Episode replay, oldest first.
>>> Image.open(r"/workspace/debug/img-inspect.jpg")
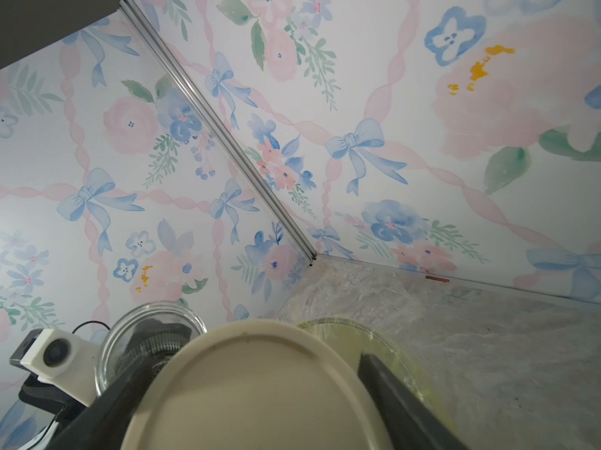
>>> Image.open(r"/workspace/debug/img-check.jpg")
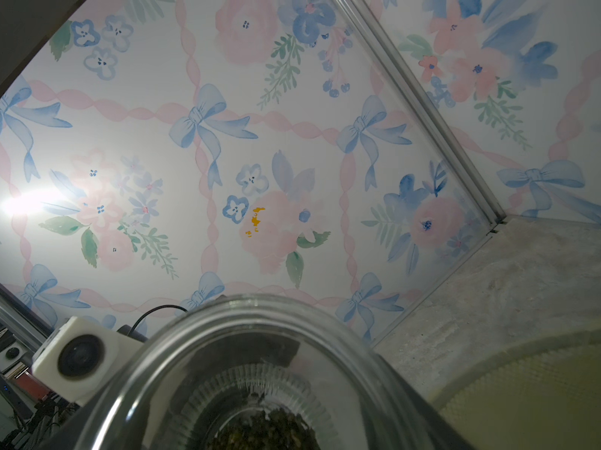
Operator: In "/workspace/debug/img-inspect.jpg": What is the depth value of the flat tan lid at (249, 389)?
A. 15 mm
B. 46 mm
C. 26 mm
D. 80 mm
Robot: D
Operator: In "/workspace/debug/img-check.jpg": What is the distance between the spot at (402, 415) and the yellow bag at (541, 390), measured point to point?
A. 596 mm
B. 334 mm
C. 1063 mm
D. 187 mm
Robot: D
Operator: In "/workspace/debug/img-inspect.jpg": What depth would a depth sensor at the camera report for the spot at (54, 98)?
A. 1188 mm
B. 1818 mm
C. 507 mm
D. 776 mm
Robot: C
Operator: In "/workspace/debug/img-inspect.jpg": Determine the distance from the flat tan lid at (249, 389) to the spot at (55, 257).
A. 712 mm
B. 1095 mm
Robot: A
